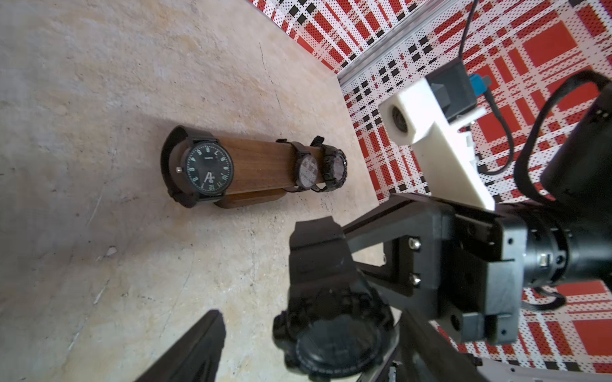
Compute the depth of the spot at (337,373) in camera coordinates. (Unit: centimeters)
9.5
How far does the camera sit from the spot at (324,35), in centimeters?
67.4
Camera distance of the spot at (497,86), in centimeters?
57.6
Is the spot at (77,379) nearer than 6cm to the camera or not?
No.
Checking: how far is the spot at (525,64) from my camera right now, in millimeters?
544
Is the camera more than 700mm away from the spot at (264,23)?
No.
